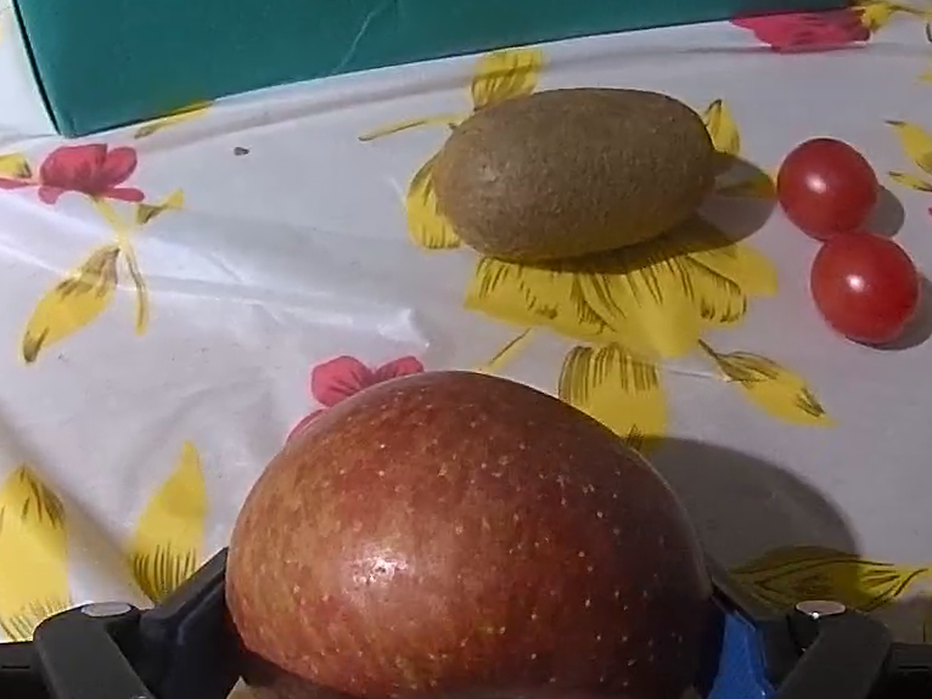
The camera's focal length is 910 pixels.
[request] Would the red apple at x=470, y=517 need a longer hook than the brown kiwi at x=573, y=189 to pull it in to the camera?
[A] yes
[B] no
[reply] B
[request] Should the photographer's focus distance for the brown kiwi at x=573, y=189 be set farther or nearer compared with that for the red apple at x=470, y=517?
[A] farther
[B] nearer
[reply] A
